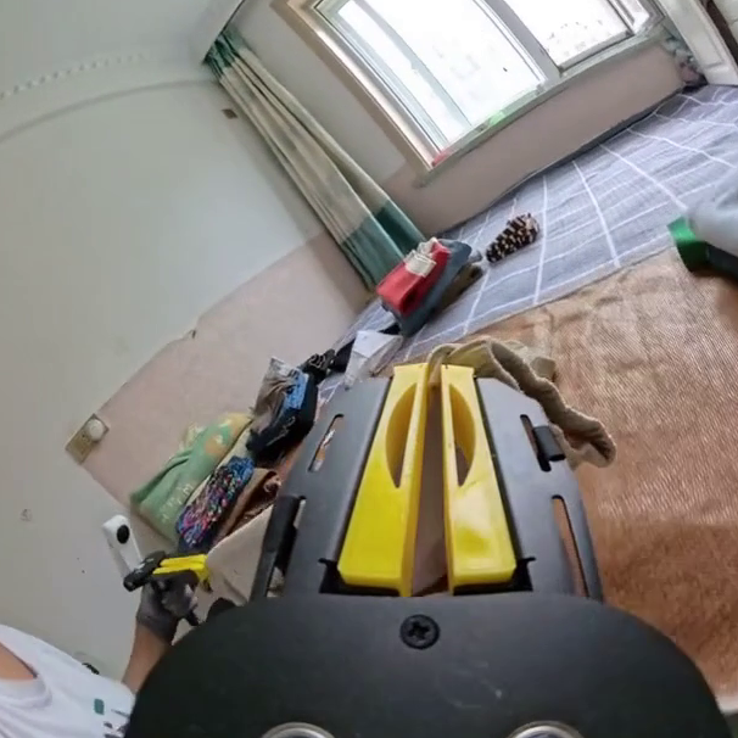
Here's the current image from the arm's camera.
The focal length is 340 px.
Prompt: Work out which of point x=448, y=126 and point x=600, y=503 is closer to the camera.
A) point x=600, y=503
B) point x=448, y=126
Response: A)

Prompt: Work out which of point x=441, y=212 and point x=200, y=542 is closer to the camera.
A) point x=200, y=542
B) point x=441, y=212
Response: A)

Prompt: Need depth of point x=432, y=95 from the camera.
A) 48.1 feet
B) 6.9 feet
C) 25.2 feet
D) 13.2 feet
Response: B)

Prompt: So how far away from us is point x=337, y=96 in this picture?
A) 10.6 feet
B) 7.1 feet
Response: B)

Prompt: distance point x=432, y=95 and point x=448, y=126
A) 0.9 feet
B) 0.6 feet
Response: A)

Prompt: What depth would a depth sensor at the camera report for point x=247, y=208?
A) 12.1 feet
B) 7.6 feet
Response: B)

